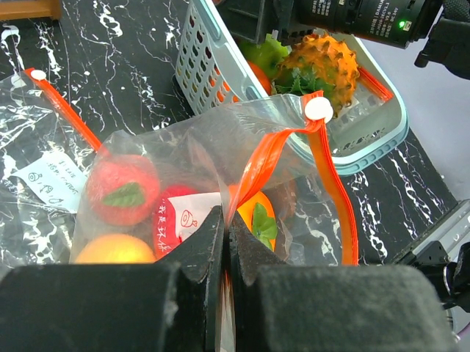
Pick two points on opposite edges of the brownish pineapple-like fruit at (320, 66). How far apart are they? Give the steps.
Physical size ≈ 8.5 cm
Edges: (292, 49), (355, 88)
Size in the image = √((355 - 292)² + (88 - 49)²) = 74 px
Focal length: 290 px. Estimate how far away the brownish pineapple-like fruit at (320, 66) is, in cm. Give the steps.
Depth = focal length × physical size / size in the image = 290 × 8.5 / 74 = 33.3 cm
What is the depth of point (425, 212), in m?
0.56
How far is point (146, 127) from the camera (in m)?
0.39
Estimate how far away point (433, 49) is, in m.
0.22
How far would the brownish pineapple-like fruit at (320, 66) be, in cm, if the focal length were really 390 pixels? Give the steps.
Depth = focal length × physical size / size in the image = 390 × 8.5 / 74 = 44.8 cm
